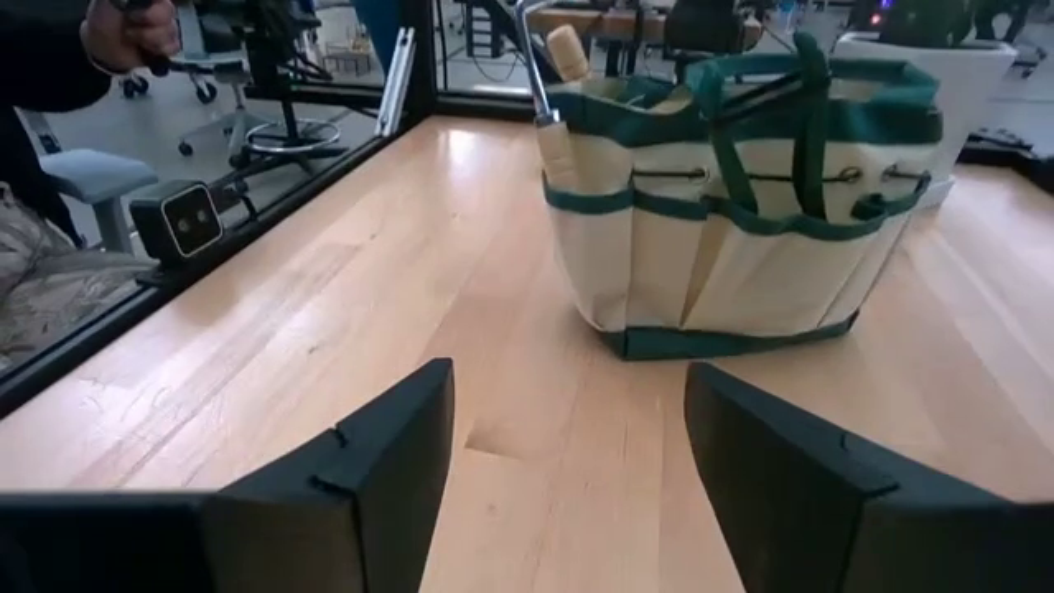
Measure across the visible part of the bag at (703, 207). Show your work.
Real span ≈ 19.3 cm
Edge pixels: (555, 237), (930, 162)
Apparent span = √((930 − 555)² + (237 − 162)²) = 382 px
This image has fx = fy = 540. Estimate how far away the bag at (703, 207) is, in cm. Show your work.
Depth = focal length × real span ÷ apparent span = 540 × 19.3 ÷ 382 = 27.3 cm
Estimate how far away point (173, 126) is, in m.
3.331
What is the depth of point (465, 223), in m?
0.462
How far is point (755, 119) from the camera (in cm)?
25.0
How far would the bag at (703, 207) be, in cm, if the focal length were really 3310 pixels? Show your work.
Depth = focal length × real span ÷ apparent span = 3310 × 19.3 ÷ 382 = 167.2 cm
